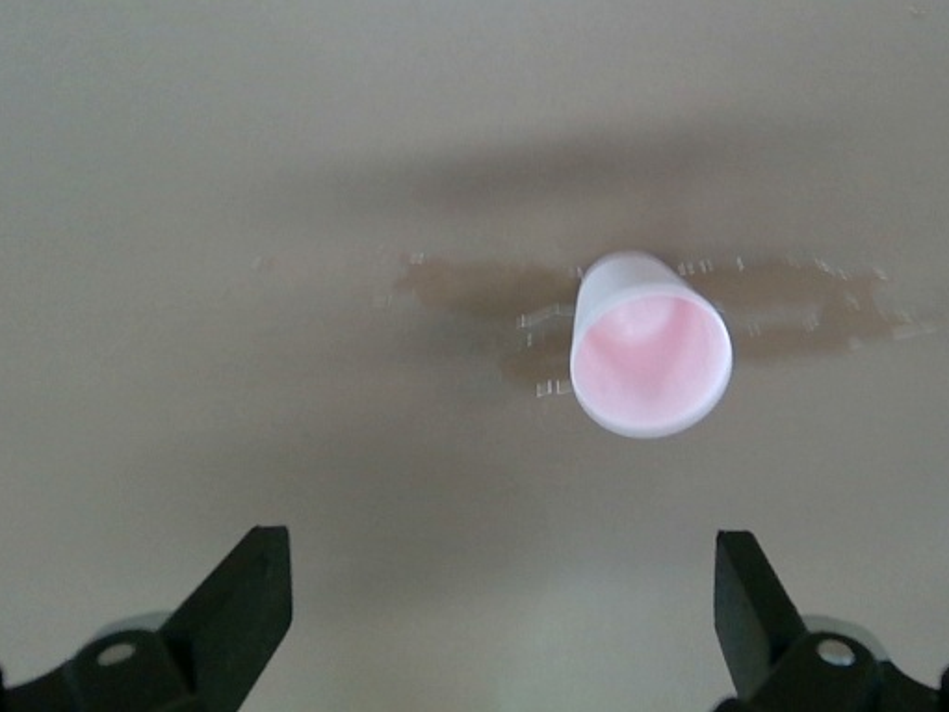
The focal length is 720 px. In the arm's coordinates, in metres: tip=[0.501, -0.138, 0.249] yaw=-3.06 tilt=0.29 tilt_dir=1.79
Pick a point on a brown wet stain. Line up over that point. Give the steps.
Brown wet stain: pixel (788, 307)
Going straight down, the gripper lands at: (513, 218)
Gap right in the picture ≈ 0.160 m
Gap up in the picture ≈ -0.059 m
Picture right, in the arm's axes = (cos(yaw), sin(yaw)) = (cos(-3.06), sin(-3.06)) = (-0.997, -0.082)
Picture up, in the arm's axes = (-sin(yaw), cos(yaw)) = (0.082, -0.997)
Move = gap right · picture right + gap up · picture up = 0.160 · (-0.997, -0.082) + (-0.059) · (0.082, -0.997) = (-0.164, 0.046) m
New position = tip + move = (0.501, -0.138) + (-0.164, 0.046) = (0.337, -0.092) m
Length of the move = √((-0.164)² + 0.046²) = 0.170 m
Lined up to begin with (within 0.02 m)? 0.170 ≥ 0.02, so no
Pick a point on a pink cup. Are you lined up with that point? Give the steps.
Pink cup: pixel (663, 331)
Going straight down, the gripper lands at: (513, 218)
Gap right in the picture ≈ 0.082 m
Gap up in the picture ≈ -0.063 m
Picture right, in the arm's axes = (cos(yaw), sin(yaw)) = (cos(-3.06), sin(-3.06)) = (-0.997, -0.082)
Picture up, in the arm's axes = (-sin(yaw), cos(yaw)) = (0.082, -0.997)
Move = gap right · picture right + gap up · picture up = 0.082 · (-0.997, -0.082) + (-0.063) · (0.082, -0.997) = (-0.087, 0.056) m
New position = tip + move = (0.501, -0.138) + (-0.087, 0.056) = (0.414, -0.082) m
Length of the move = √((-0.087)² + 0.056²) = 0.103 m
Lined up (within 0.02 m)? 0.103 ≥ 0.02, so no
